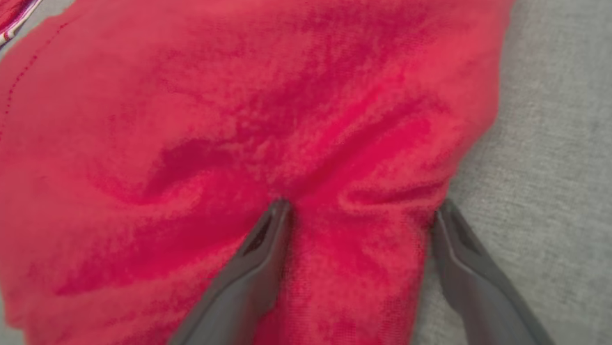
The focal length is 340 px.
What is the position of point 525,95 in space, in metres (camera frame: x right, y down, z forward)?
(0.065, -0.023, 0.095)

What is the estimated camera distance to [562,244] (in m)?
0.074

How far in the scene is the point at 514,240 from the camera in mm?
80

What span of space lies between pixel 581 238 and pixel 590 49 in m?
0.058

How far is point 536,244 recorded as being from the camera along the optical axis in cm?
7.7

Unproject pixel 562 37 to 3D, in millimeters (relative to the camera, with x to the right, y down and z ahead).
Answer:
(79, -42, 96)

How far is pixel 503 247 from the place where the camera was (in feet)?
0.266

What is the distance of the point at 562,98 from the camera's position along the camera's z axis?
0.291ft

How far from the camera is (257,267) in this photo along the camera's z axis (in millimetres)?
81

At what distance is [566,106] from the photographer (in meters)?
0.087

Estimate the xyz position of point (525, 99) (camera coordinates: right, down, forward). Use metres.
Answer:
(0.065, -0.022, 0.095)

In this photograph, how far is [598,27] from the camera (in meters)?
0.091

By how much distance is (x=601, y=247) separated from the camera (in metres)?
0.069
